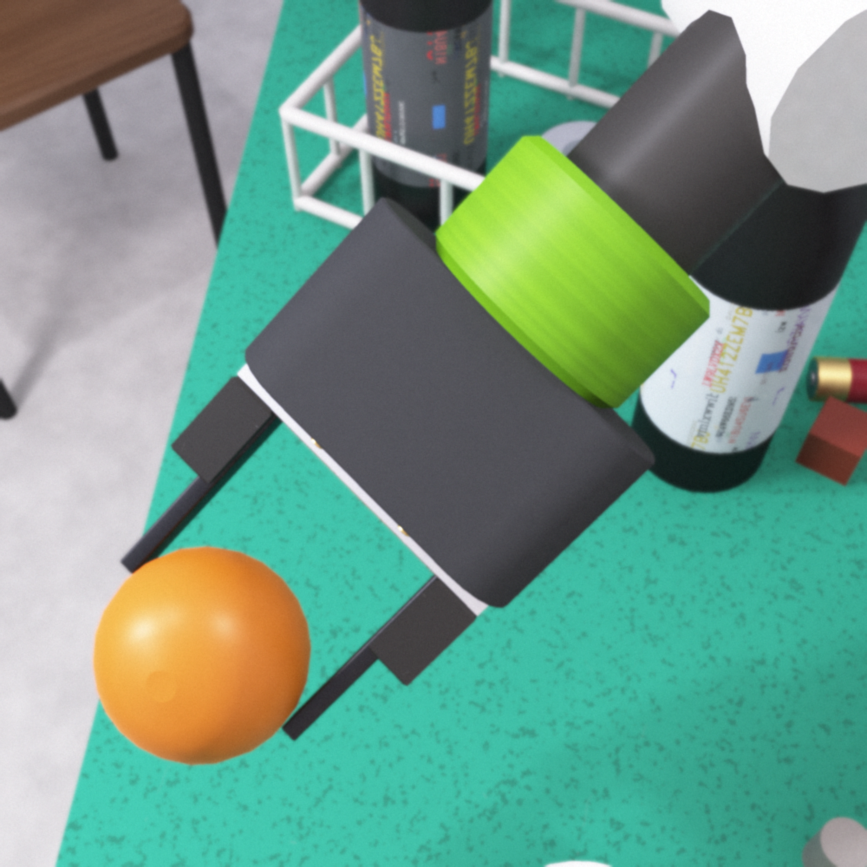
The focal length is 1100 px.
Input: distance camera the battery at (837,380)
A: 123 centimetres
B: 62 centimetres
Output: B
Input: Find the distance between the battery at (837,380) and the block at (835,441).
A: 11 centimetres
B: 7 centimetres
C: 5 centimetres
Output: C
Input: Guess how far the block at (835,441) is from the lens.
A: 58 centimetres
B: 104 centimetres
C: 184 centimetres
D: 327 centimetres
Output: A
